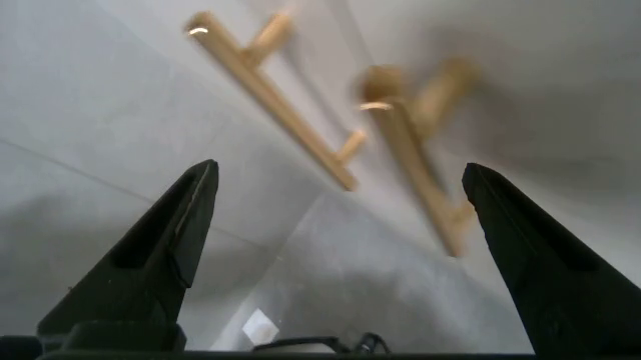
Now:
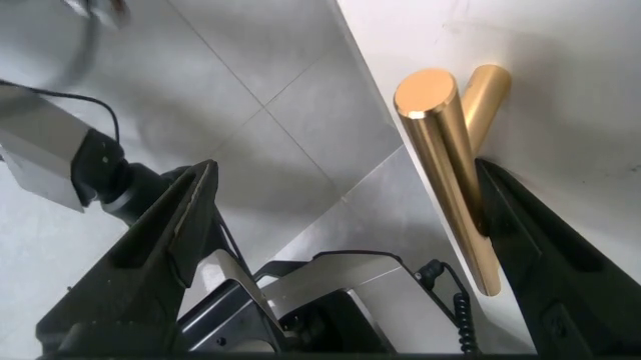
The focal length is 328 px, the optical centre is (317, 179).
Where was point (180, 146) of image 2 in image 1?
[77, 274]
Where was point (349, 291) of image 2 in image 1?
out of view
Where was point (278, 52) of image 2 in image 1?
[163, 151]
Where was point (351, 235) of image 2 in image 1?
[293, 295]
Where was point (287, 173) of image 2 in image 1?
[212, 255]
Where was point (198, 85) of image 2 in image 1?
[79, 209]
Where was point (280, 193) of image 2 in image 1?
[210, 276]
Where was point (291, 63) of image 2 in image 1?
[181, 156]
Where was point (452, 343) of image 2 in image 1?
out of view
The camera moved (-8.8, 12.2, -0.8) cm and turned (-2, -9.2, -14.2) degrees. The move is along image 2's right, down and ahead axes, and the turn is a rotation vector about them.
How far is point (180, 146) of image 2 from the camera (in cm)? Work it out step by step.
Same point in image 1: (77, 274)
Lens distortion: small
Corrected for the turn = (77, 274) rotated by (2, 9.2, 14.2) degrees = (138, 204)
Disparity in y = 204 - 146 = 58 px
Pixels from centre = 204 - 179 = 25 px
Depth = (focal length * move down - pixels from centre * move ahead) / disparity = (328 * 12.2 - 25 * (-0.8)) / 58 = (4001.6 - (-20)) / 58 = 4021.6 / 58 = 69.3 cm
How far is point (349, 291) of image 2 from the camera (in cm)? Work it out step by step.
Same point in image 1: out of view, so can't triangulate
Estimated depth ≈ 58.9 cm
